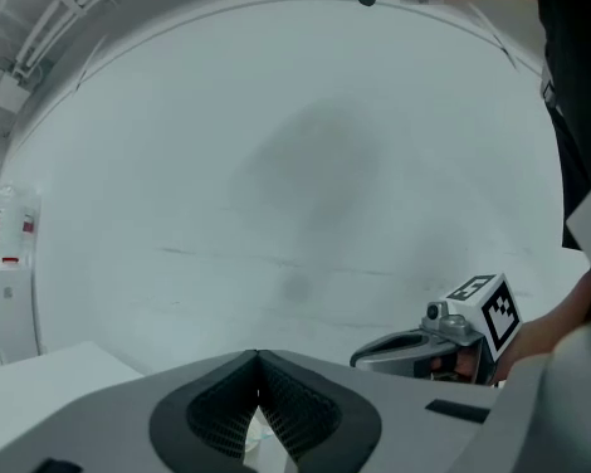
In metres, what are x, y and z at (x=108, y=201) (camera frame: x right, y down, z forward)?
(-0.613, -0.140, 0.449)

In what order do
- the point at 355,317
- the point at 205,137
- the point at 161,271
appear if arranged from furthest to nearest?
the point at 205,137 > the point at 161,271 > the point at 355,317

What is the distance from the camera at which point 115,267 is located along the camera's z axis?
416 mm

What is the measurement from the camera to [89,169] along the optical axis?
479 millimetres

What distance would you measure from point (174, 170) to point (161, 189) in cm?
6.3

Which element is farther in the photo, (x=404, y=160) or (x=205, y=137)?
(x=205, y=137)

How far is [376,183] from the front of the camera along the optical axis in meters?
0.404

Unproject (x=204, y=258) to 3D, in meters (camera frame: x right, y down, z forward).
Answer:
(-0.210, 0.049, 0.403)

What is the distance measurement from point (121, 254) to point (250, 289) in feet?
1.417

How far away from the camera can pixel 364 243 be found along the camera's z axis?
15.30 inches

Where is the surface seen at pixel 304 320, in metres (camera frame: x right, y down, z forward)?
(0.024, 0.172, 0.373)

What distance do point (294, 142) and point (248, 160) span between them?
11.5 cm

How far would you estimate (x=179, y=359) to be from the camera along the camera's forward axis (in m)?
0.371

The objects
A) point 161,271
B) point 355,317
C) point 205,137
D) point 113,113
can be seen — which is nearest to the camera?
point 355,317

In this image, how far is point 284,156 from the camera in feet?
1.390

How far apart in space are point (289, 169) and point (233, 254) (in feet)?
0.749

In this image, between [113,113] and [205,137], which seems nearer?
[205,137]

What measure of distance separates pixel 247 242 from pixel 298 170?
0.638 feet

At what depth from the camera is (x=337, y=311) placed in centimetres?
37.2

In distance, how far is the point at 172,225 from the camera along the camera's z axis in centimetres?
41.9

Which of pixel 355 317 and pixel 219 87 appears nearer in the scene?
pixel 355 317

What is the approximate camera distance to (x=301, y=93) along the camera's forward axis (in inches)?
17.54

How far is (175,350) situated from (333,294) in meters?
0.426
